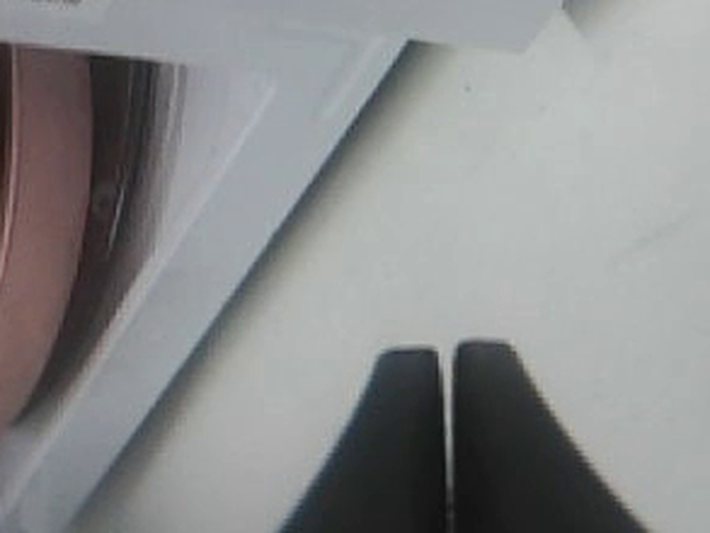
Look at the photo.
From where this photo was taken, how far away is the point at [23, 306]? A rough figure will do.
Approx. 35 centimetres
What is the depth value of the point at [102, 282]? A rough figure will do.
Approx. 36 centimetres
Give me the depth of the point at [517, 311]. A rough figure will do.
Approx. 29 centimetres
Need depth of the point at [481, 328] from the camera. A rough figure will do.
Approx. 30 centimetres
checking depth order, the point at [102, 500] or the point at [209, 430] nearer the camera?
The point at [209, 430]
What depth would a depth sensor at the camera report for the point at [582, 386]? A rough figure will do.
Approx. 27 centimetres
